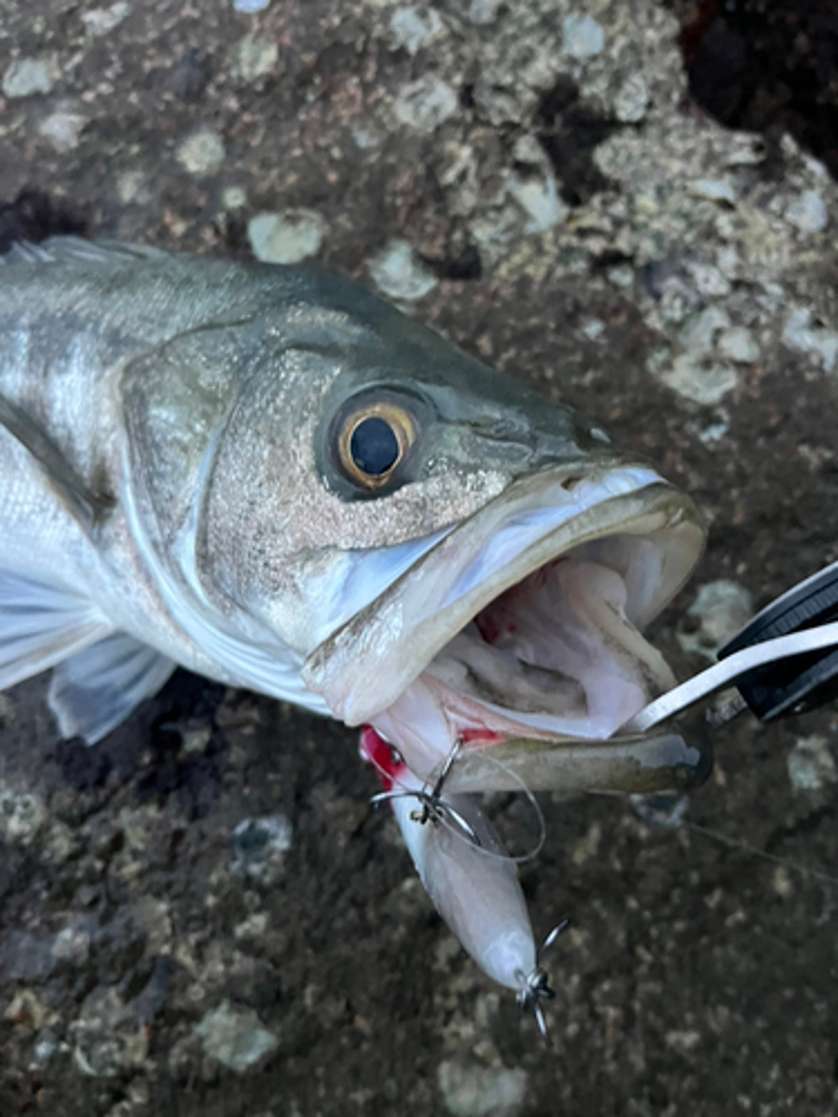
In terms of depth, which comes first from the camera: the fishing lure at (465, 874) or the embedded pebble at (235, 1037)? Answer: fishing lure
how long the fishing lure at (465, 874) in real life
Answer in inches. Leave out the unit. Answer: 3.3
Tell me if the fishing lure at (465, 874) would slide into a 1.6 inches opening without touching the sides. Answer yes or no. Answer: yes
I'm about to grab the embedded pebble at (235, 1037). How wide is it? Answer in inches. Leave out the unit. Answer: 0.7
